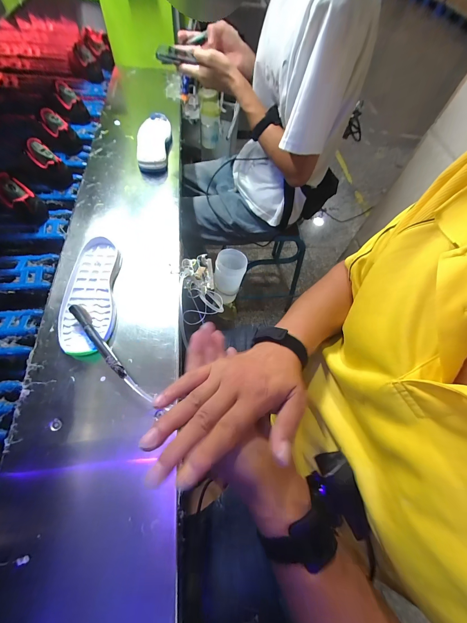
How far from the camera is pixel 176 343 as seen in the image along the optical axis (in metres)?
0.440

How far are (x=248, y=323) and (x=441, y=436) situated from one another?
3.523 feet

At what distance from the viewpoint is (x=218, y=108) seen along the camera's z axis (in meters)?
0.907

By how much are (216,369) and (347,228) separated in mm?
1710

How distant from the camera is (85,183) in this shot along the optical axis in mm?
612

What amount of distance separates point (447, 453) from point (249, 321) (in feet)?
3.538

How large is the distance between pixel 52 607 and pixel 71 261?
533mm

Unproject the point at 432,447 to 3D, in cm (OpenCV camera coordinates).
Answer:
(14.3, 9.8, 18.1)

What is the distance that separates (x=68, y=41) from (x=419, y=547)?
169.7 cm

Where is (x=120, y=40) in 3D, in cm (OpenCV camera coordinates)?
(-39.4, -94.0, 87.1)

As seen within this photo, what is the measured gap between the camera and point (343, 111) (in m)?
0.520

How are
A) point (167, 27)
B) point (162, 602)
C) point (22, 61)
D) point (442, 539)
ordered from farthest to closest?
point (22, 61), point (167, 27), point (162, 602), point (442, 539)

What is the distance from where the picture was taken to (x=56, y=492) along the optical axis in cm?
45.2

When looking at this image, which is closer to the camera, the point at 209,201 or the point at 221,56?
the point at 221,56

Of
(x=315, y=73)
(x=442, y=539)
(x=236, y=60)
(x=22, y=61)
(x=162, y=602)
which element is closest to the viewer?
(x=442, y=539)

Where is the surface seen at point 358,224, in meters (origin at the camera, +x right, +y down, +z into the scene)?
(0.835, -0.581, 1.676)

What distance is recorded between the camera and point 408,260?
0.776ft

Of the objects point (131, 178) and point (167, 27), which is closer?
point (131, 178)

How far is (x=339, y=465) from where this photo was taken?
0.778 feet

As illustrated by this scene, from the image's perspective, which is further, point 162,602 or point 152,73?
point 152,73

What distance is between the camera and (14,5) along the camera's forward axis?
0.766 metres

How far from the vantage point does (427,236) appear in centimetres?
22.9

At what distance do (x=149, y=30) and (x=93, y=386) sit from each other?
1085 mm
